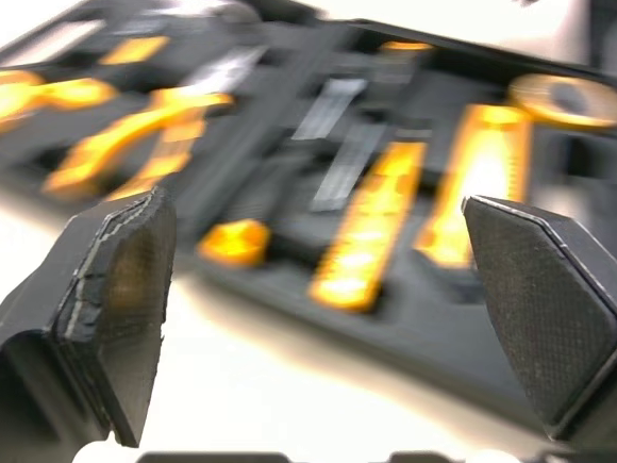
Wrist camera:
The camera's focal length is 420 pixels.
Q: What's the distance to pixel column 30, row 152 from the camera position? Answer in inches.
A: I'd say 8.4 in.
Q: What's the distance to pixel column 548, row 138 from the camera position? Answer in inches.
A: I'd say 8.7 in.
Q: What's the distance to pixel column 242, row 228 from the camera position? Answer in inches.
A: I'd say 7.3 in.
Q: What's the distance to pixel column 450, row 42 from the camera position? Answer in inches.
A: I'd say 9.9 in.
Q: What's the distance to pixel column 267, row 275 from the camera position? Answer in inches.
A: I'd say 7.0 in.
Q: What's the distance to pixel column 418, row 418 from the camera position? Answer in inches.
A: I'd say 6.1 in.
